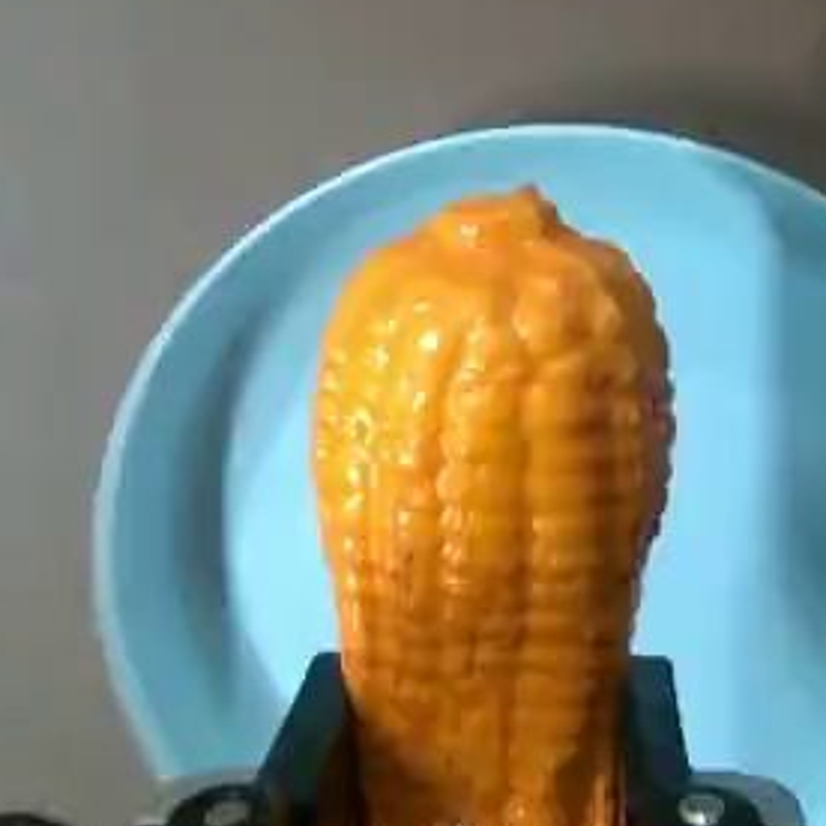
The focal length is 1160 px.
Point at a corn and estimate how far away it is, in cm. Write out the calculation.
Location: (492, 387)
Opposite edges: (336, 601), (635, 601)
Span in pixels = 635 - 336 = 299 px
True span ~ 3.6 cm
Distance from the camera = focal length * true span / span in pixels = 1160 * 3.6 / 299 = 14.0 cm
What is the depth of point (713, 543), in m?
0.23
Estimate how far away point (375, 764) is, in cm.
13.9
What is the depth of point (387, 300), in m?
0.14
